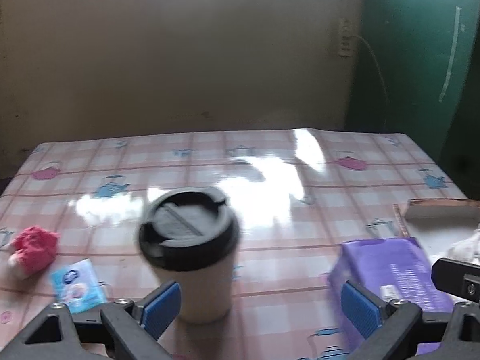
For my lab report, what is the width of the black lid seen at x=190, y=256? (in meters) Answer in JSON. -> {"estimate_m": 0.076}
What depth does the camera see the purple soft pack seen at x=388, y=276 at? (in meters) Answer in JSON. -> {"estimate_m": 0.242}
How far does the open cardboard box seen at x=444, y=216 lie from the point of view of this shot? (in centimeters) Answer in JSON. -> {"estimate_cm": 40.9}
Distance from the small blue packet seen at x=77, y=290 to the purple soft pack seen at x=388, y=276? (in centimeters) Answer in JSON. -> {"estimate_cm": 29.8}
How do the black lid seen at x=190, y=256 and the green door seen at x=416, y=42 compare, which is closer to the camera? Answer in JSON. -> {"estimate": "black lid"}
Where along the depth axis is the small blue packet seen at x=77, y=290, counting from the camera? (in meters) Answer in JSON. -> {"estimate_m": 0.258}
